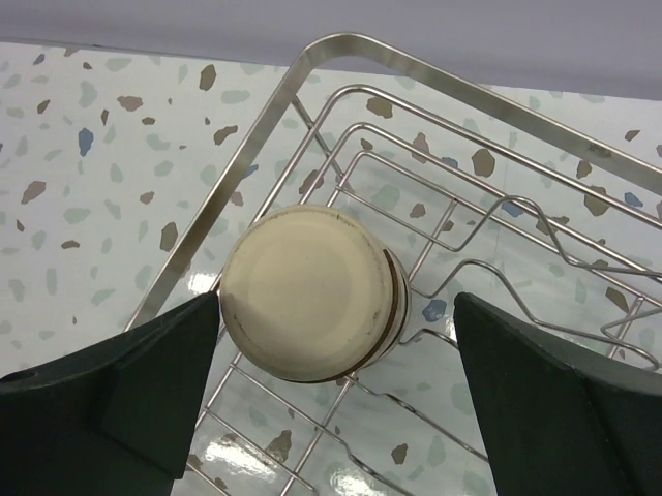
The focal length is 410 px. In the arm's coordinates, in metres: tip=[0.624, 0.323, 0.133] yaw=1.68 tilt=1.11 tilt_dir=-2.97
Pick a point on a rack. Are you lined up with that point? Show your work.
Rack: at (456, 188)
Spot straight below the gripper: (335, 303)
Gap right in the image ≈ 0.063 m
Gap up in the image ≈ 0.084 m
Image right, in the arm's axes = (cos(yaw), sin(yaw)) = (cos(1.68), sin(1.68)) = (-0.109, 0.994)
Image up, in the arm's axes = (-sin(yaw), cos(yaw)) = (-0.994, -0.109)
Move = gap right · image right + gap up · image up = 0.063 · (-0.109, 0.994) + 0.084 · (-0.994, -0.109) = (-0.090, 0.053) m
Target = tip + move = (0.624, 0.323) + (-0.090, 0.053) = (0.534, 0.376) m
Distance to move = √((-0.090)² + 0.053²) = 0.104 m
Lined up (within 0.02 m)? 0.104 ≥ 0.02, so no
